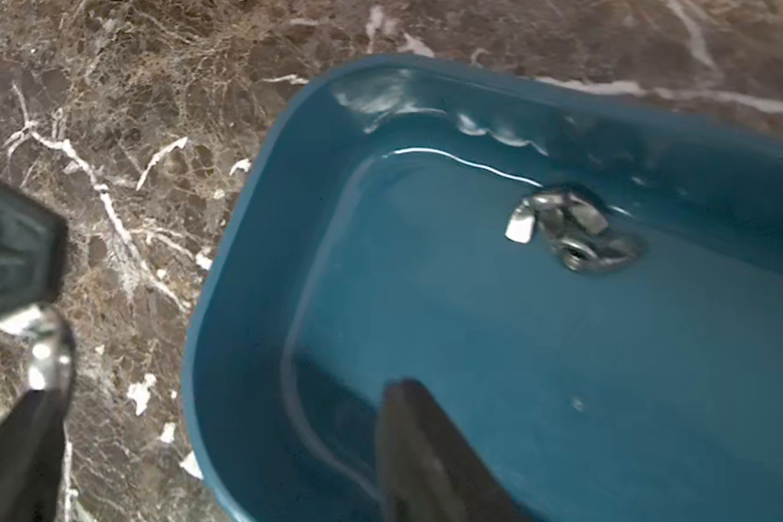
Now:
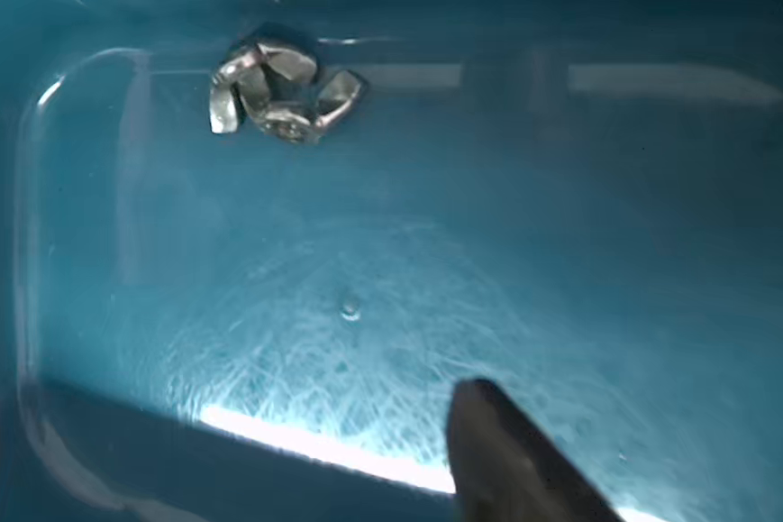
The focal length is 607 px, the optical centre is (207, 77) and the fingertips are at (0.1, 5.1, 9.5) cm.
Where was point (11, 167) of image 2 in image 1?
[336, 199]
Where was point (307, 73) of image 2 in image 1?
[597, 226]
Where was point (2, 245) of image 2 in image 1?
[306, 249]
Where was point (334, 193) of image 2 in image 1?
[594, 316]
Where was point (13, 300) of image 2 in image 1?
[300, 290]
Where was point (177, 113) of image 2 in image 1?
[483, 213]
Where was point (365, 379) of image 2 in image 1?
[575, 454]
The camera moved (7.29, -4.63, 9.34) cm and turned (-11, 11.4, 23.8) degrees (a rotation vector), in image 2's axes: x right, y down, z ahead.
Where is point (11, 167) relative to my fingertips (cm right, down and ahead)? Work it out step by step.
Match in image 1: (336, 199)
Lens distortion: small
Corrected for the turn = (336, 199) rotated by (11, -11.4, -23.8) degrees = (229, 47)
Shift in x = 229 - 11 = 218 px
Pixels from centre = 229 - 207 = 22 px
Depth = (focal length × move right - pixels from centre × move ahead) / shift = (607 × 7.29 - 22 × 9.34) / 218 = (4425.03 - 205.48) / 218 = 4219.55 / 218 = 19.4 cm
Right of the camera ≈ -6.3 cm
Down from the camera ≈ 2.7 cm
From the fingertips = (right, down, depth) - fingertips = (-6.3, 2.7, 19.4) - (0.1, 5.1, 9.5) = (-6.4, -2.4, 9.9) cm
Is that point where the fingertips would close? no
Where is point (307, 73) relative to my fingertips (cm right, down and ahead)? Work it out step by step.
Match in image 1: (597, 226)
Lens distortion: small
Corrected for the turn = (597, 226) rotated by (11, -11.4, -23.8) degrees = (446, -27)
Shift in x = 446 - 307 = 139 px
Pixels from centre = 446 - 207 = 239 px
Depth = (focal length × move right - pixels from centre × move ahead) / shift = (607 × 7.29 - 239 × 9.34) / 139 = (4425.03 - 2232.26) / 139 = 2192.77 / 139 = 15.8 cm
Right of the camera = (x - centre x) × depth / focal length = (307 - 207) × 15.8 / 607 = 2.6 cm
Down from the camera = (y - centre y) × depth / focal length = (73 - 77) × 15.8 / 607 = -0.1 cm
From the fingertips = (right, down, depth) - fingertips = (2.6, -0.1, 15.8) - (0.1, 5.1, 9.5) = (2.5, -5.2, 6.3) cm
Is that point where the fingertips would close? no
